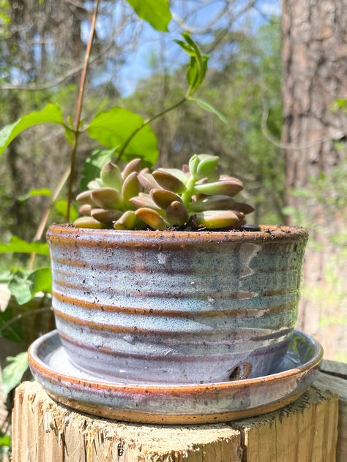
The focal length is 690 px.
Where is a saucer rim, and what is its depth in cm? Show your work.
Pixel: (168, 388)
Endpoints: (32, 370), (318, 366)
Span in the image = sqrt((318 - 32)**2 + (370 - 366)**2) = 286 px
True span ~ 13.9 cm
Distance = focal length * true span / span in the image = 690 * 13.9 / 286 = 33.5 cm
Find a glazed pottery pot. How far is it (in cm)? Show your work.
Pixel: (176, 302)
Endpoints: (53, 302), (297, 302)
Span in the image = 297 - 53 = 244 px
True span ~ 11.8 cm
Distance = focal length * true span / span in the image = 690 * 11.8 / 244 = 33.4 cm
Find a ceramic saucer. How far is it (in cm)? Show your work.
Pixel: (176, 396)
Endpoints: (37, 381), (305, 387)
Span in the image = sqrt((305 - 37)**2 + (387 - 381)**2) = 268 px
True span ~ 12.8 cm
Distance = focal length * true span / span in the image = 690 * 12.8 / 268 = 33.0 cm
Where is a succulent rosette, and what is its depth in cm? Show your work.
Pixel: (164, 198)
Endpoints: (77, 199), (250, 205)
Span in the image = sqrt((250 - 77)**2 + (205 - 199)**2) = 173 px
True span ~ 9.3 cm
Distance = focal length * true span / span in the image = 690 * 9.3 / 173 = 37.1 cm
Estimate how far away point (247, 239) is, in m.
0.328
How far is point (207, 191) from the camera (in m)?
0.373
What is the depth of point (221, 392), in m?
0.320
